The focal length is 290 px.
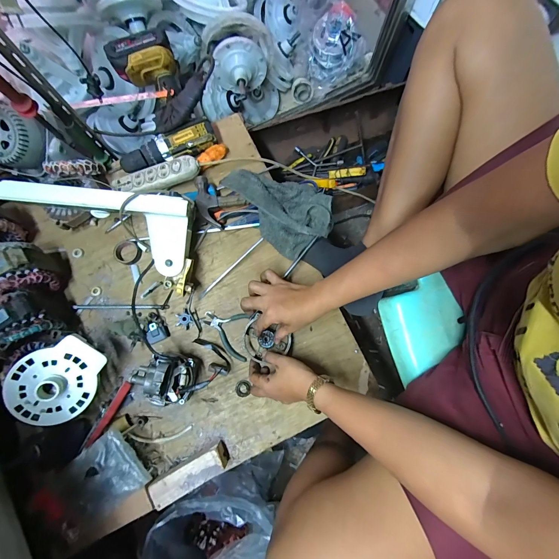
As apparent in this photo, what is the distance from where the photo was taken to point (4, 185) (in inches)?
16.97

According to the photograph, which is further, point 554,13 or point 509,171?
point 554,13

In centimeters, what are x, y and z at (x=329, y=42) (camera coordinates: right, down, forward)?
(12.8, -61.4, 74.2)

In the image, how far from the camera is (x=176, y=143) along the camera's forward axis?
55.3 centimetres

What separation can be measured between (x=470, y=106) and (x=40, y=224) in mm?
758

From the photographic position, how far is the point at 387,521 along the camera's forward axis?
319mm

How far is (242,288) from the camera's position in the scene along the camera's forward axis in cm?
56.2

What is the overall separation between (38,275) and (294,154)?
0.678 metres

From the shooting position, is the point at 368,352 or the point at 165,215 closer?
the point at 165,215

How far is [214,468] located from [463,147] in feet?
2.007

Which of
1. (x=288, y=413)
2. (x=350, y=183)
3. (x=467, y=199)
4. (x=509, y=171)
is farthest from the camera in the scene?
(x=350, y=183)

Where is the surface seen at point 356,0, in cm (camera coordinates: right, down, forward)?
(19.8, -72.2, 74.3)

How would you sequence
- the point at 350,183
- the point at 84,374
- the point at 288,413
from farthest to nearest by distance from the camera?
the point at 350,183, the point at 288,413, the point at 84,374

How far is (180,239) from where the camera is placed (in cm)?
49.7

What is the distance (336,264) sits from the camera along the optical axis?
531 millimetres

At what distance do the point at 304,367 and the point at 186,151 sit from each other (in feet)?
1.532

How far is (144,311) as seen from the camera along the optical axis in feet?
1.788

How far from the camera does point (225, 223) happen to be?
581mm

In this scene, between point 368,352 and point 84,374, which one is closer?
point 84,374

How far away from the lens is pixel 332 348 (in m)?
0.540

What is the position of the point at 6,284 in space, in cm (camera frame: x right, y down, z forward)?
(-43.0, 0.7, 45.3)

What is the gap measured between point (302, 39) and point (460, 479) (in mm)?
962

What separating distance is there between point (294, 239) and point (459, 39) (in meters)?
0.335
